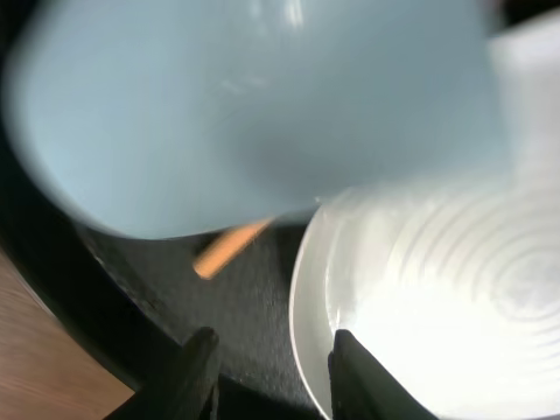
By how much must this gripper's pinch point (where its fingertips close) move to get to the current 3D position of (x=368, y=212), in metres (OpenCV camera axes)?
(0.034, -0.034, 0.041)

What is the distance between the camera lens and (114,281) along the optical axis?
5.95 inches

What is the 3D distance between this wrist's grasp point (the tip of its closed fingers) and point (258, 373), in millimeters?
82

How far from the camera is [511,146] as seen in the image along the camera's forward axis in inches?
4.94

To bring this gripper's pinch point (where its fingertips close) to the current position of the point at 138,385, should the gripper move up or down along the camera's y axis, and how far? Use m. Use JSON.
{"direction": "down", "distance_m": 0.037}

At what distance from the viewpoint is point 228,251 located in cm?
14.4

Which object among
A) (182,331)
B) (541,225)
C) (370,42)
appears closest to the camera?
(370,42)

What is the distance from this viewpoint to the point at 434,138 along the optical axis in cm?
12.4

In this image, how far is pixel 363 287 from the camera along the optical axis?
0.484 ft

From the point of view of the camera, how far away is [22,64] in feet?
0.389

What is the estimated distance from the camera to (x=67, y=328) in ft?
0.463

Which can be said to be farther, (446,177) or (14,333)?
(14,333)

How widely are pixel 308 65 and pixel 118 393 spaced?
17.3cm

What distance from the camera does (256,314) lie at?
155mm

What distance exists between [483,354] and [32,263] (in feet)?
0.596

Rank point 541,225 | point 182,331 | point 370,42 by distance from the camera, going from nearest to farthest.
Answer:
point 370,42 → point 541,225 → point 182,331

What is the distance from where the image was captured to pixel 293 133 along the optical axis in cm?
12.5

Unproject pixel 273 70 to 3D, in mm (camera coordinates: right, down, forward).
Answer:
(-2, -44, 118)

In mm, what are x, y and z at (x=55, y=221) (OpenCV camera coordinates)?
(-85, 4, 140)

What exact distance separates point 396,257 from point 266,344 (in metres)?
0.066

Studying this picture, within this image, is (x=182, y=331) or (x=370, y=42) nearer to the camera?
(x=370, y=42)

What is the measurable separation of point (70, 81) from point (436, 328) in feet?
0.532

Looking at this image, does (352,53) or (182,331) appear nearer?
(352,53)

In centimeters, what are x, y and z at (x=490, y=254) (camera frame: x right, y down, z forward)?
(7.8, 1.7, 14.1)

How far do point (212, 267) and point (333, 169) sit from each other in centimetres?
5.9

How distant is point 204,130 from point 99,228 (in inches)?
2.25

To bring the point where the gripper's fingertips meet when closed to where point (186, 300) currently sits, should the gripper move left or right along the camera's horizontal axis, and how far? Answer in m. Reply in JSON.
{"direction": "left", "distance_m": 0.036}
